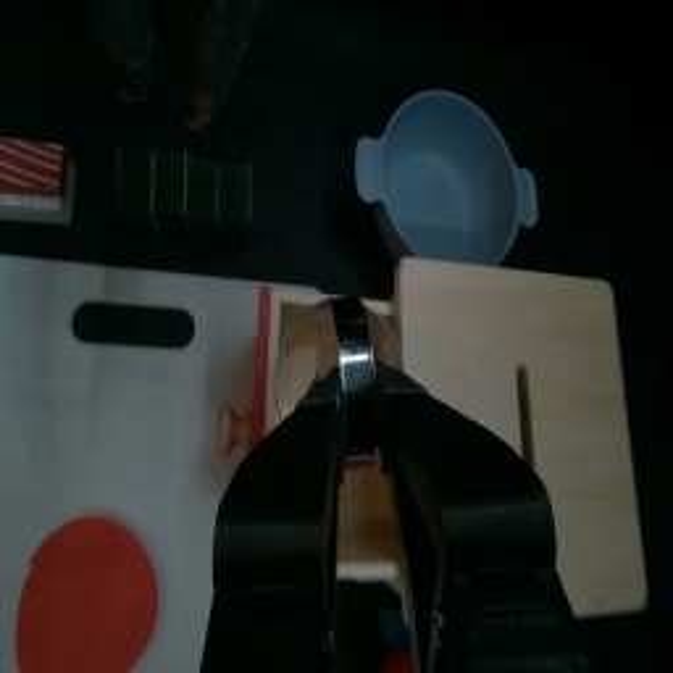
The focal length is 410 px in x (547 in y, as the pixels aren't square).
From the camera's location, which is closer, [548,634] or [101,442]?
[548,634]

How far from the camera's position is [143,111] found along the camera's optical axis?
1.057 feet

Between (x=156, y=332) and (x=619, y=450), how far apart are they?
308mm

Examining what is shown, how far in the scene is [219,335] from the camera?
0.304 metres

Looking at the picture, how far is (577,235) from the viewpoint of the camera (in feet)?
1.333

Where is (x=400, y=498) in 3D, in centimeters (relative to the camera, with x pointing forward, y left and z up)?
(11.4, -1.8, -3.4)

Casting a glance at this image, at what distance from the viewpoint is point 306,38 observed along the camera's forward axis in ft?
1.216

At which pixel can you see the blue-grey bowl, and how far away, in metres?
(448, 180), 0.365 metres

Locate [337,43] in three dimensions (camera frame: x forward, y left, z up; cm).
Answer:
(37.7, -0.1, 20.3)

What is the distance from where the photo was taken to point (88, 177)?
0.993 feet

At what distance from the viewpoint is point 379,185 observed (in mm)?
300

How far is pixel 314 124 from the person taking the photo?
0.356 metres

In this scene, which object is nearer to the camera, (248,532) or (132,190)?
(248,532)

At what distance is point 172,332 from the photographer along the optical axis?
0.297 meters

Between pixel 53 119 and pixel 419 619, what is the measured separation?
13.95 inches

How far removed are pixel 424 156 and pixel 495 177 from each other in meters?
0.062

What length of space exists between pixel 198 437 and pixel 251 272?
0.330 ft
